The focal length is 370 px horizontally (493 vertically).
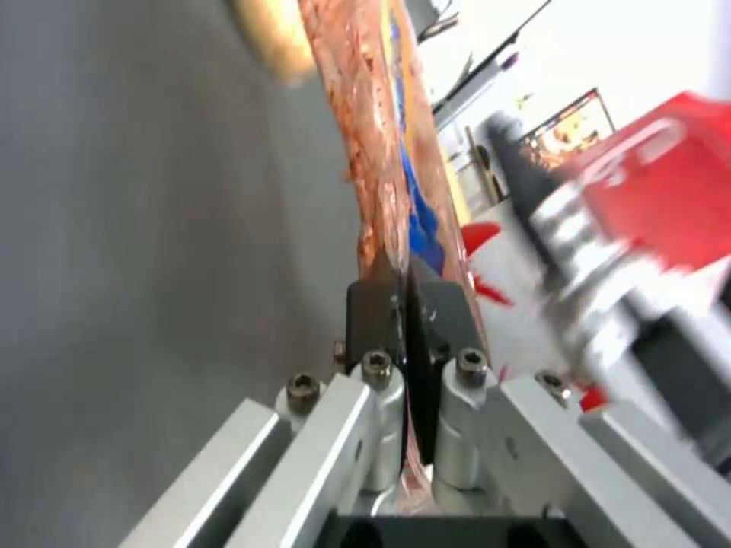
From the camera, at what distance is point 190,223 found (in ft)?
0.55

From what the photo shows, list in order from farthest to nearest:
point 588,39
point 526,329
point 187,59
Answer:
1. point 588,39
2. point 526,329
3. point 187,59

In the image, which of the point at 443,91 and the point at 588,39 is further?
the point at 588,39

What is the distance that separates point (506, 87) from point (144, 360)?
12.845ft

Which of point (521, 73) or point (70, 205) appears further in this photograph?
point (521, 73)

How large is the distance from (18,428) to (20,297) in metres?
0.03

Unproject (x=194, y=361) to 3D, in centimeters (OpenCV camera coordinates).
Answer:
(-6.7, 2.6, 14.5)

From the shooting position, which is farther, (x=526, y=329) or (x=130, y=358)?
(x=526, y=329)

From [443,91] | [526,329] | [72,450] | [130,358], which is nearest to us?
[72,450]

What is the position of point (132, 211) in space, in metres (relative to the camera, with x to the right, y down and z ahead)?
(-0.092, -0.019, 0.146)

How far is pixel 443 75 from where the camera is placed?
2.66 m

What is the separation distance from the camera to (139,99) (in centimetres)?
16.9

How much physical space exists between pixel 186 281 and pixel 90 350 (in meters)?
0.04

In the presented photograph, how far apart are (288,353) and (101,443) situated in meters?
0.09

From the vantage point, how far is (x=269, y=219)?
0.22m

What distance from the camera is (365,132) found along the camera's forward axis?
14.3 cm

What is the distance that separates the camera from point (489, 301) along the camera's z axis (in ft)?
1.31

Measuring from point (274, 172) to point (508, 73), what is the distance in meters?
3.76

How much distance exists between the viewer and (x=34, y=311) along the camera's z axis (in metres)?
0.11

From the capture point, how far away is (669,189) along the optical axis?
0.935ft

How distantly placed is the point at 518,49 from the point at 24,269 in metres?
3.83

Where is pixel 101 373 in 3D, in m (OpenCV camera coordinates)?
(-0.084, 0.024, 0.116)

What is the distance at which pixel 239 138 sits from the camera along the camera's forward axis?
22.2cm
